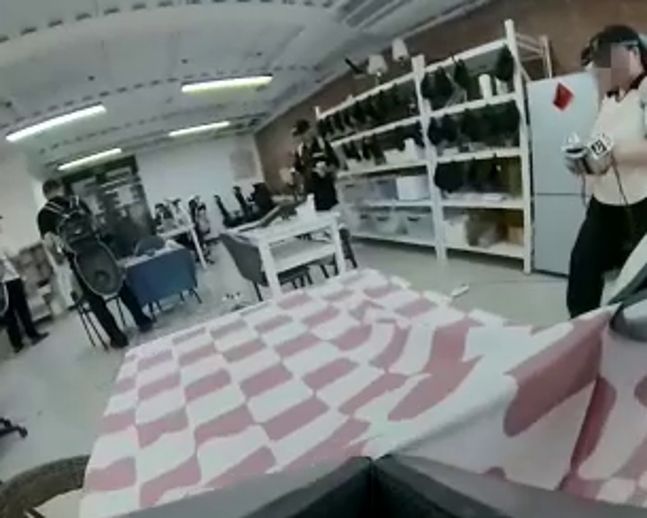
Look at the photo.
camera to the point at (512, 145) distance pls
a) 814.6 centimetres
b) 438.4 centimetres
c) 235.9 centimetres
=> c) 235.9 centimetres
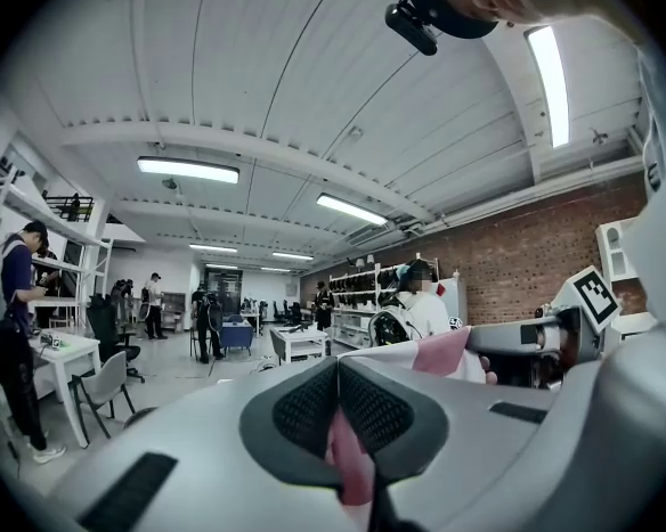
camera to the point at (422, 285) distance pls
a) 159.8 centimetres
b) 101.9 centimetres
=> b) 101.9 centimetres
